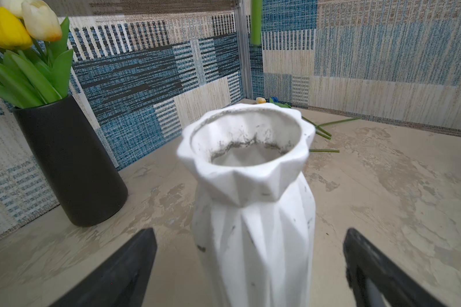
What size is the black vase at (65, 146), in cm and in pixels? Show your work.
Physical size: about 20.9 cm
Opposite edges: (42, 105), (106, 219)
Size in pixels = sqrt((106 - 42)^2 + (219 - 105)^2) = 131 px
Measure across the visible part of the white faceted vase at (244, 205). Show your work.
Physical size: about 7.0 cm
Opposite edges: (195, 205), (315, 205)
Size in pixels = 315 - 195 = 120 px
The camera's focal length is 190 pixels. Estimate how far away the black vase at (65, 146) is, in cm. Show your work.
Depth = focal length * physical size / size in pixels = 190 * 20.9 / 131 = 30.3 cm
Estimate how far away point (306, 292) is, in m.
0.128
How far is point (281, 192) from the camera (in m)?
0.090
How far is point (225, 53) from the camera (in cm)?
76.9
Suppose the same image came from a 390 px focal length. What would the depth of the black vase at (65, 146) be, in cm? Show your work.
Depth = focal length * physical size / size in pixels = 390 * 20.9 / 131 = 62.2 cm
